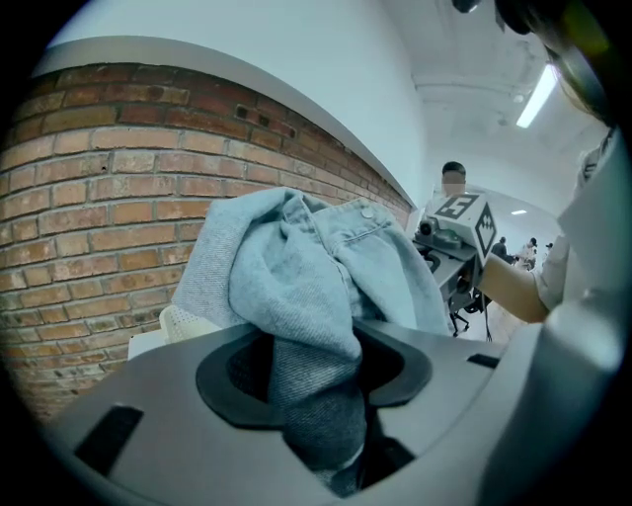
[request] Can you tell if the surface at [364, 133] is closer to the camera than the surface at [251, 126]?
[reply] no
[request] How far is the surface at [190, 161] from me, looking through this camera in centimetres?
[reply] 27.5
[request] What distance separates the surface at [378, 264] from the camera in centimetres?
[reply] 11.4
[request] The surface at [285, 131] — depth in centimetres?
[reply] 43.0
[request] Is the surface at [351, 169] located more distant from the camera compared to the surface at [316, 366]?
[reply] yes
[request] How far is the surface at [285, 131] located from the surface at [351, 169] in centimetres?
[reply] 45.6
